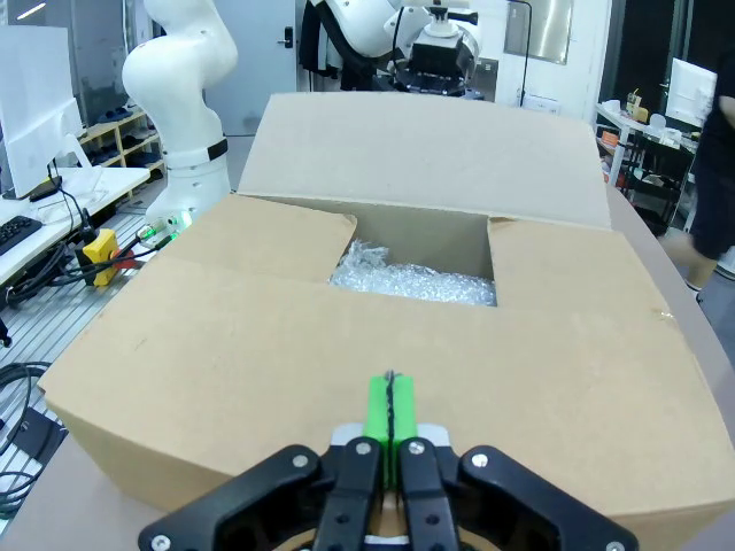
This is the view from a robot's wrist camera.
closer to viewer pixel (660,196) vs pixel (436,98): Pixel (436,98)
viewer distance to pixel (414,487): 9 cm
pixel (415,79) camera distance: 42 cm
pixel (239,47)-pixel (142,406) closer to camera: Pixel (142,406)
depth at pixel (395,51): 48 cm
